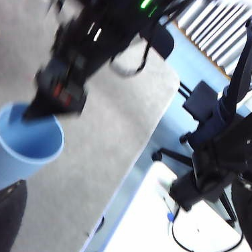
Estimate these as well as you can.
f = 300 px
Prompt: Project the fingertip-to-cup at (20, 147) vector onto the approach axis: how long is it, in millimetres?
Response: approximately 266 millimetres

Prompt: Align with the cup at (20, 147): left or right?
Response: left

